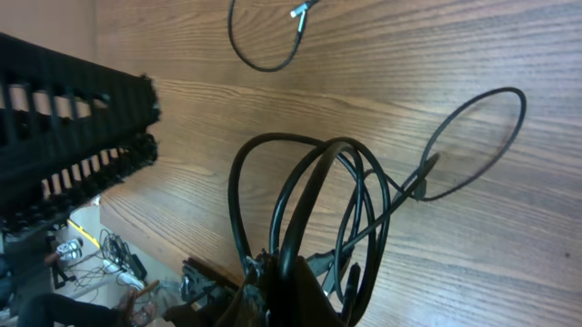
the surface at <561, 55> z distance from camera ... 0.276 m.
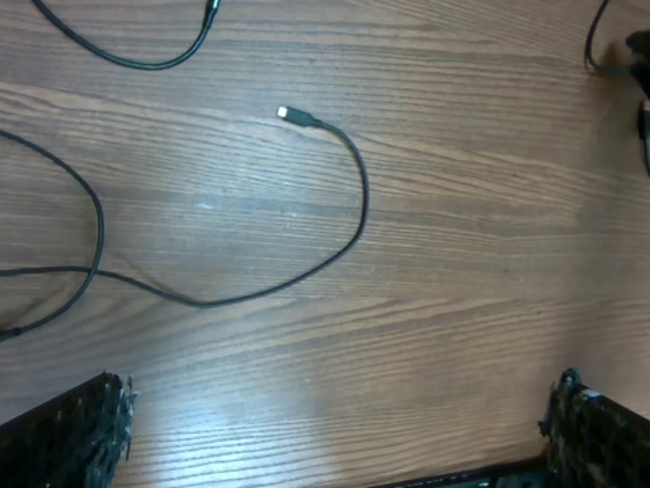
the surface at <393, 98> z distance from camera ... 0.436 m.
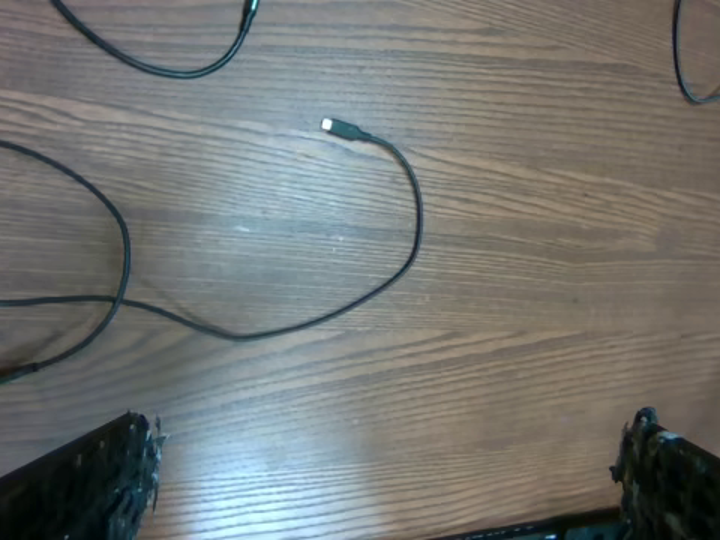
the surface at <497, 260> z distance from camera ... 0.462 m.
